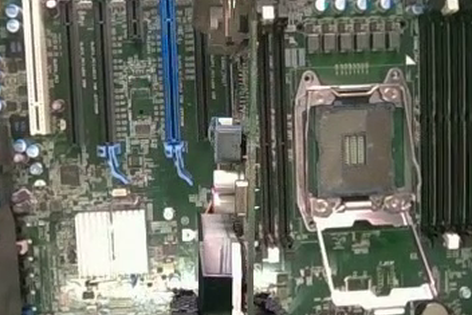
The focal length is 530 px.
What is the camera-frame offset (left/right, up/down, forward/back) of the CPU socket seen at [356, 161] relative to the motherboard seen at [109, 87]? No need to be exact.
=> 6 inches to the right, 2 inches down, 0 inches forward
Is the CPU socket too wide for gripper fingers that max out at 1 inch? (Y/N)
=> Y
